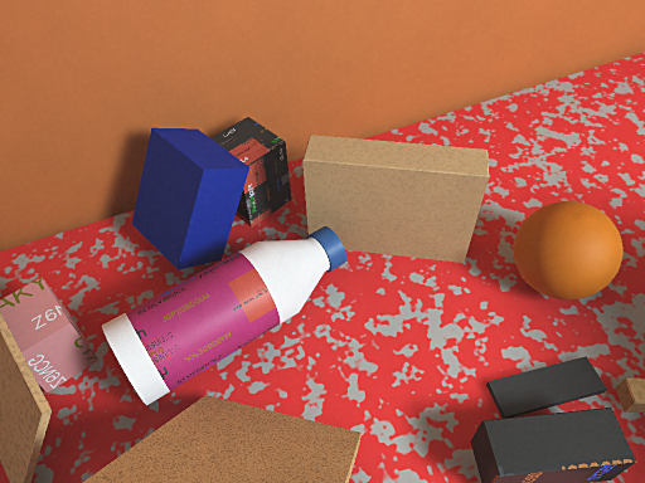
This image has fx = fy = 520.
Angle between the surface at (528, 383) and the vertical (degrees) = 90
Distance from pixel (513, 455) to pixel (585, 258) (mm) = 129
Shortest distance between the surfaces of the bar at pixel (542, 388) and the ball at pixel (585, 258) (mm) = 37
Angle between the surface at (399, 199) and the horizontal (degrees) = 90
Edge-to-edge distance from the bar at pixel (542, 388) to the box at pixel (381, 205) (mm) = 93
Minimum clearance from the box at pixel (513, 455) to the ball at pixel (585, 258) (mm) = 76
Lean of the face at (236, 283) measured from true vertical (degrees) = 76
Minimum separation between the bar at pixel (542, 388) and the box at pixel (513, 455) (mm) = 11
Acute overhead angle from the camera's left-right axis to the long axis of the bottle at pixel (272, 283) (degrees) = 35
